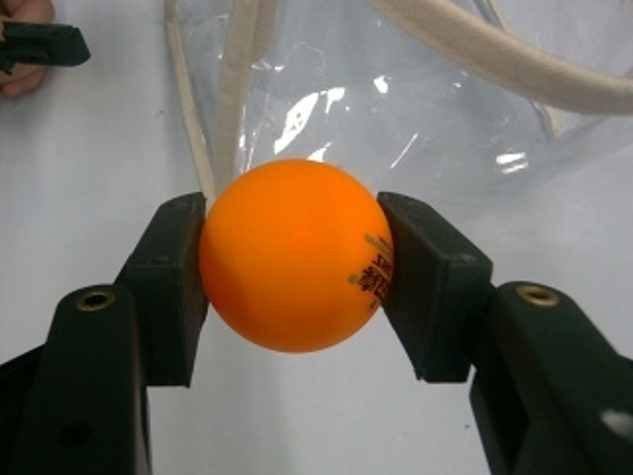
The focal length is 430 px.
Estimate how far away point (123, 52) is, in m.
0.347
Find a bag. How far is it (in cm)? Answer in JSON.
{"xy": [398, 90], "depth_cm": 31.4}
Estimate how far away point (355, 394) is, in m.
0.259
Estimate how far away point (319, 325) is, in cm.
8.8
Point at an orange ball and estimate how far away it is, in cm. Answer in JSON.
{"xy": [293, 238], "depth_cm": 8.6}
